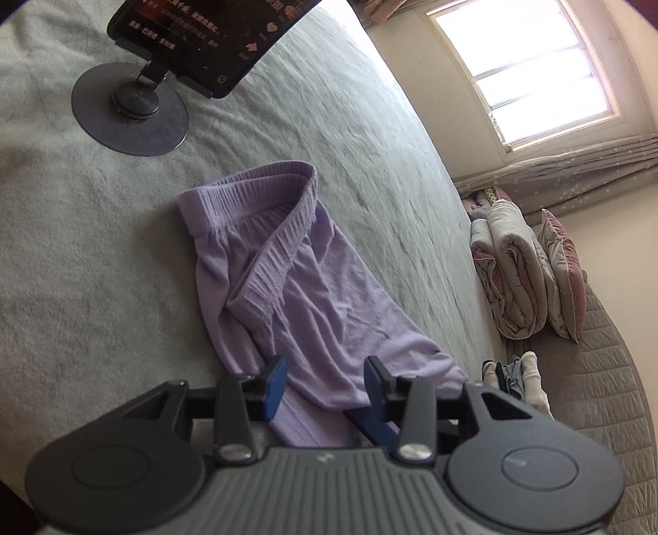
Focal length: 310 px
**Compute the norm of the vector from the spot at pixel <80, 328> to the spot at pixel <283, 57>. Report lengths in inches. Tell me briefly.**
Going straight from the spot at pixel <80, 328> to the spot at pixel <283, 57> covers 14.6 in.

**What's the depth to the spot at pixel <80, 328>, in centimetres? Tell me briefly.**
Looking through the camera, the spot at pixel <80, 328> is about 9.0 cm away.

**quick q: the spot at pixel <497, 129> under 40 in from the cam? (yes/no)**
no

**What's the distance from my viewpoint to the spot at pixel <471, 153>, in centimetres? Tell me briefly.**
The distance from the camera to the spot at pixel <471, 153> is 220.6 cm.

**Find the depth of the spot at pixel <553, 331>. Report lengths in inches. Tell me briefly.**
The distance between the lens and the spot at pixel <553, 331> is 47.5 in.

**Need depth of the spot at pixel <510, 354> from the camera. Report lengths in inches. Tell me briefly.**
The spot at pixel <510, 354> has a depth from the camera of 46.9 in.

